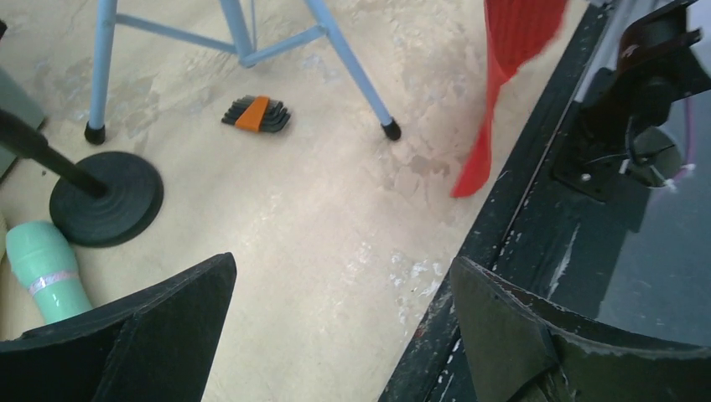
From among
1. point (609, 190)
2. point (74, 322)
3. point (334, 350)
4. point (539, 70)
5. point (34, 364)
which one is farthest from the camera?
point (539, 70)

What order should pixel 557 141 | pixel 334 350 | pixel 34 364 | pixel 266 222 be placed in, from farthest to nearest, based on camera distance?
pixel 557 141
pixel 266 222
pixel 334 350
pixel 34 364

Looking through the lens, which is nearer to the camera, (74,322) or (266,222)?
(74,322)

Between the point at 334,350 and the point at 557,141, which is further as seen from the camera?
the point at 557,141

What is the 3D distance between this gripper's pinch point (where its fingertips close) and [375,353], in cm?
23.4

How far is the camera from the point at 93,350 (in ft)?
0.22

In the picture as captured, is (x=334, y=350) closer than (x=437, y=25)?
Yes

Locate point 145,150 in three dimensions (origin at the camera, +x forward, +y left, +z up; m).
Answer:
(0.417, 0.250, 0.061)

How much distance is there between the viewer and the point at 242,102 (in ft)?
1.45

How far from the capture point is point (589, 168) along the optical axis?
428 mm

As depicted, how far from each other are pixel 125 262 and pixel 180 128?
0.542 feet

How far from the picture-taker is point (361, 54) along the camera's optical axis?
0.49m

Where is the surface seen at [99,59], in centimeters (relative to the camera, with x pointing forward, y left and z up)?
(33.8, 24.6, 13.5)

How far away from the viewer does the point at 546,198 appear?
416 mm

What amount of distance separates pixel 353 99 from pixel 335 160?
9.1 cm

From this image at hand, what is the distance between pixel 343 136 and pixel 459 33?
0.24 meters

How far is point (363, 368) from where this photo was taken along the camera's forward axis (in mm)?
342

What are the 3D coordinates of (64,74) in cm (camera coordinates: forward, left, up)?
(45.2, 37.4, 16.1)

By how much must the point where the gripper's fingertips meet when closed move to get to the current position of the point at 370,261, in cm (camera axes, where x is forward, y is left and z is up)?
(23.3, -1.8, -3.8)

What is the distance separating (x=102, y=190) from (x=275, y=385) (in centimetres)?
26.3

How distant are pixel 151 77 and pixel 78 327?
1.555 ft

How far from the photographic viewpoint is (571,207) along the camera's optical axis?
412mm

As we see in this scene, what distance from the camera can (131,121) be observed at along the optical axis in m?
0.43

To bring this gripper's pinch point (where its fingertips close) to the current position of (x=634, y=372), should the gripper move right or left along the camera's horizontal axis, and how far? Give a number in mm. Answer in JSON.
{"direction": "right", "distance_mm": 46}

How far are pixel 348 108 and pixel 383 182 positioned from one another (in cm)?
11.0

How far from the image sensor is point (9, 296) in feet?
1.14

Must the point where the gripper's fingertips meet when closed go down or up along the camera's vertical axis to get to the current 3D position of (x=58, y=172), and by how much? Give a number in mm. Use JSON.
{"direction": "up", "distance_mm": 52}
